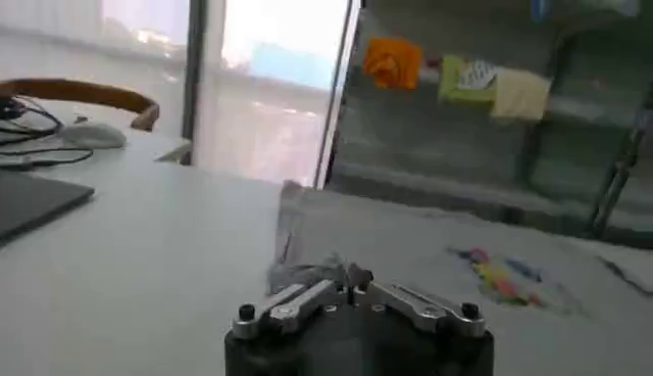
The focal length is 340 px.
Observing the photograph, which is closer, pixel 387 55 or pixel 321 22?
pixel 387 55

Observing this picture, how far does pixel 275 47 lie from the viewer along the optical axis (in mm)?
1601

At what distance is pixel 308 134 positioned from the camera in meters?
1.709

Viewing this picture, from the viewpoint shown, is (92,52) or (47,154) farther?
(92,52)

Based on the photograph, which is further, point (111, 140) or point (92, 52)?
point (92, 52)

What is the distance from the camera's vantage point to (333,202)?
59.4cm

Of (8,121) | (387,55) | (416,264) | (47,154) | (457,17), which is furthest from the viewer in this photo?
(457,17)

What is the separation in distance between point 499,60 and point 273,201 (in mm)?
1375

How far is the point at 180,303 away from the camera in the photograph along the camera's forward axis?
0.282 metres

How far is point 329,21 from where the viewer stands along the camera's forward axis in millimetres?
1548

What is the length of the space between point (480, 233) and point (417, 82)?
672 millimetres

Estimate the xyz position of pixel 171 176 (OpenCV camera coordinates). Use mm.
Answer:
(-258, -27, 557)

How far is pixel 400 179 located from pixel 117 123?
1.421 metres

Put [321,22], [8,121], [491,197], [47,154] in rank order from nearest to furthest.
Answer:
[47,154] < [8,121] < [491,197] < [321,22]

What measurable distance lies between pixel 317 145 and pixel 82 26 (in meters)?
1.236

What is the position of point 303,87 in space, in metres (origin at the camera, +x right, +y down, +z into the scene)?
(-0.117, -0.511, 1.643)

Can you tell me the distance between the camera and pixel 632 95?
1.089 meters

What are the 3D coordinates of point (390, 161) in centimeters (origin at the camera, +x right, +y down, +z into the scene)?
(24.4, -11.8, 131.2)

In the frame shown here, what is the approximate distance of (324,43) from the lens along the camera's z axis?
1575 mm

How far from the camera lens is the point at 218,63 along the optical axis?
1629mm

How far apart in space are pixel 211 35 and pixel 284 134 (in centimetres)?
57.2

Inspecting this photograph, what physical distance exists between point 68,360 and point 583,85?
1692 millimetres

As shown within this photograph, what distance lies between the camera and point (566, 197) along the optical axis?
1.283 metres
